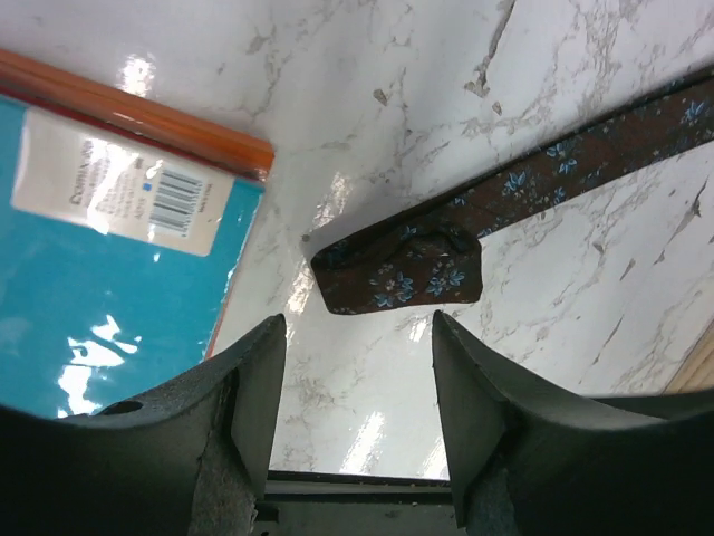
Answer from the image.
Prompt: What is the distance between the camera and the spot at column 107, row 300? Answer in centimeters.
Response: 20.7 cm

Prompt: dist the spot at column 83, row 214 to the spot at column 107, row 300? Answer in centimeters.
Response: 4.3 cm

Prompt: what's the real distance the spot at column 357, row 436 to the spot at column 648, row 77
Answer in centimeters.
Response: 34.2 cm

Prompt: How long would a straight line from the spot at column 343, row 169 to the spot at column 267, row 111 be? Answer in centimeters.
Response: 5.4 cm

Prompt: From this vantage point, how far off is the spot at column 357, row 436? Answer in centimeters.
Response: 35.3 cm

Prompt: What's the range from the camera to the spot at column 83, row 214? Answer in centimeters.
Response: 18.6 cm

